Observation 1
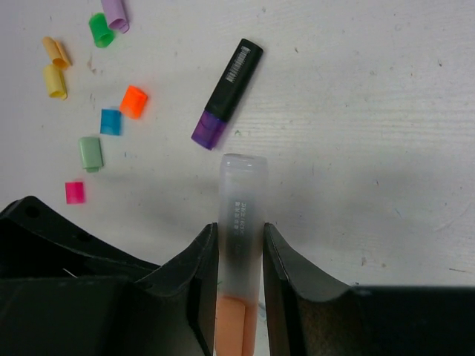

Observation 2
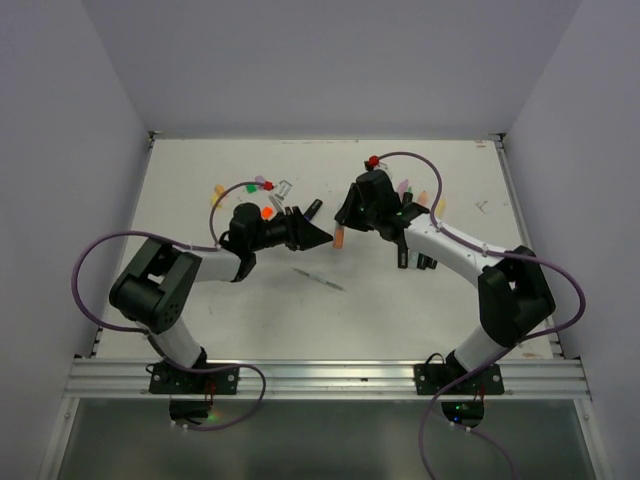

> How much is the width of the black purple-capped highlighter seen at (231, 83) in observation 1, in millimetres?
26 mm
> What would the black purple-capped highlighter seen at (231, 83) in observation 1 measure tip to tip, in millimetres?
103 mm
